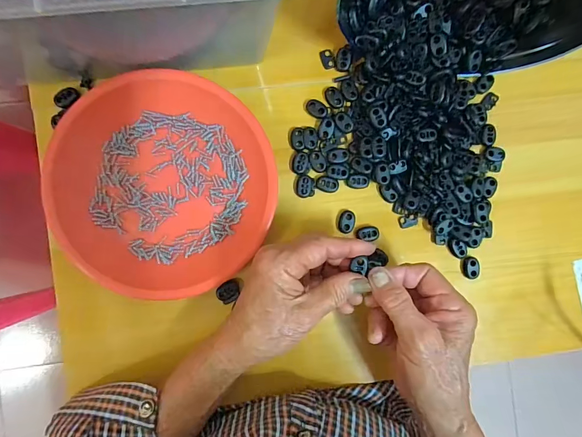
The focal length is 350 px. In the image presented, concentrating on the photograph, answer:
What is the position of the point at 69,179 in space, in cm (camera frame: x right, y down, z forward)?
(-19.3, -3.4, 30.6)

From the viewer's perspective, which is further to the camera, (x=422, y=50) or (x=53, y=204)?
(x=422, y=50)

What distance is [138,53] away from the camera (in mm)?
294

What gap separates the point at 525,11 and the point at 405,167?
156mm

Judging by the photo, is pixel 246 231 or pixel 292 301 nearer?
pixel 292 301

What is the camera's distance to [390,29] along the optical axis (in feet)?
1.018

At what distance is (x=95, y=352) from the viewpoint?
1.110ft

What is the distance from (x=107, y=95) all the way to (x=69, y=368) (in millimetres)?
258

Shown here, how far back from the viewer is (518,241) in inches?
17.07

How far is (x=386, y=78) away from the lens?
329mm

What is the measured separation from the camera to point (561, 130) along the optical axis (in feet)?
1.269

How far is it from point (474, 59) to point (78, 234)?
39.0 cm

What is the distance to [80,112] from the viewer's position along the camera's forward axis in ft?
0.998

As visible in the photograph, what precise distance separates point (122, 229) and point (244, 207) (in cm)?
11.4

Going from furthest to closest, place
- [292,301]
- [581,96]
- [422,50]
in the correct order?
[581,96], [422,50], [292,301]

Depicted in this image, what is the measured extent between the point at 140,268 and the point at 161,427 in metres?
0.131

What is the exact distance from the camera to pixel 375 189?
343 mm

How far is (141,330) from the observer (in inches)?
13.32

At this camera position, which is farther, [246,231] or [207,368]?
[246,231]

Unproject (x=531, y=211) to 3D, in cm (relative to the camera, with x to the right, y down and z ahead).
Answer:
(28.9, -0.8, 42.1)

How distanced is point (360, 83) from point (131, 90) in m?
0.212

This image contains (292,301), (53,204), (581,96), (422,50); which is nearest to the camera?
(292,301)

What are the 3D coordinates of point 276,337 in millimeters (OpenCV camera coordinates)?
(-11, 86, 255)
